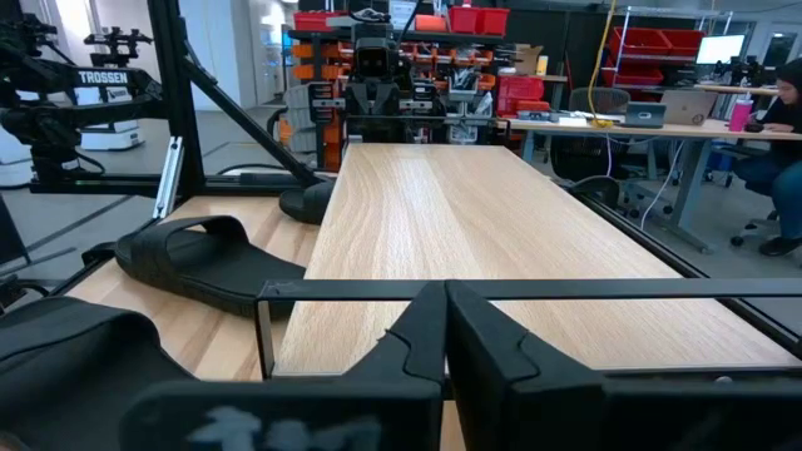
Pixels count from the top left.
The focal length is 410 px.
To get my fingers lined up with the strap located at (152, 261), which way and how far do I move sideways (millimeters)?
280 mm left to line up with the strap located at (152, 261).

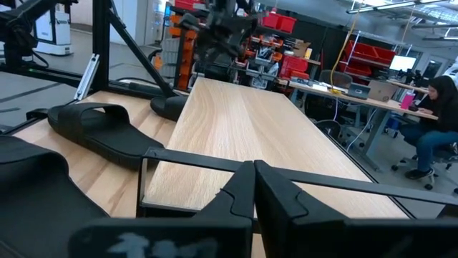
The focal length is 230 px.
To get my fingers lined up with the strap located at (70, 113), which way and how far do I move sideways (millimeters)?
302 mm left to line up with the strap located at (70, 113).

